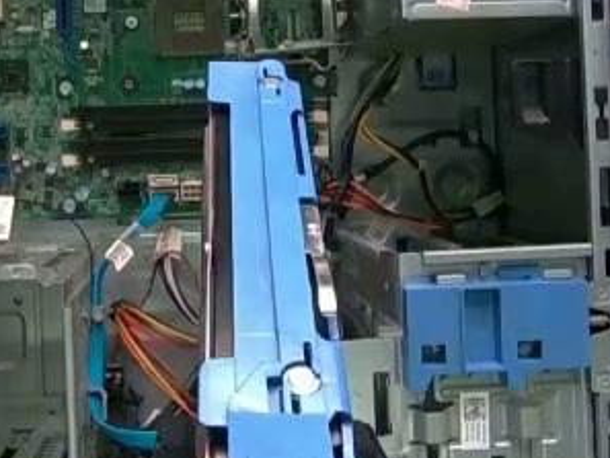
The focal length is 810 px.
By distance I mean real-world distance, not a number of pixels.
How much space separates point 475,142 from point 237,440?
425 millimetres

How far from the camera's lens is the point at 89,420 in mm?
430

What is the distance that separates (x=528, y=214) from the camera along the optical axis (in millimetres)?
474

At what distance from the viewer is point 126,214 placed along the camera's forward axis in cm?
49.7

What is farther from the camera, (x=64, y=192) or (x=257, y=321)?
(x=64, y=192)

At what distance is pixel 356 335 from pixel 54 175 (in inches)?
8.14

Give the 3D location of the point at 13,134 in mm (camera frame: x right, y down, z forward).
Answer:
(-178, -57, 478)

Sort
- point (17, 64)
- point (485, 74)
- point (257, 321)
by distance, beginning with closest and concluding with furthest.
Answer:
point (257, 321) < point (17, 64) < point (485, 74)

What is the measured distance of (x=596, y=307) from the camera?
0.38m

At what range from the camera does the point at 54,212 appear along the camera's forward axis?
48.9 cm

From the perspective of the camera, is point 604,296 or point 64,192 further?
point 64,192

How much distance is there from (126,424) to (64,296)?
14.6cm

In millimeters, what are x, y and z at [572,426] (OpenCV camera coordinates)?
(118, 87, 388)

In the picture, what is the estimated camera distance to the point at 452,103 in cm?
52.7

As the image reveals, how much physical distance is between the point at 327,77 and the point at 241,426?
0.40 m

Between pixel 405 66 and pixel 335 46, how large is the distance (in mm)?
57

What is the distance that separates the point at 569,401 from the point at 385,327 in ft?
0.28

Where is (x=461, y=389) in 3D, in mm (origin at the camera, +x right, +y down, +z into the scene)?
(68, 70, 378)

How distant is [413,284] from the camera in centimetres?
37.2

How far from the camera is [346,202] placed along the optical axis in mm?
472

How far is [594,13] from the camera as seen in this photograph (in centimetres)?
37.0

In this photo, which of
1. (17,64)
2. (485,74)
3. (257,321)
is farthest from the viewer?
(485,74)

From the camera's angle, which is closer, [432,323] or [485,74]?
[432,323]
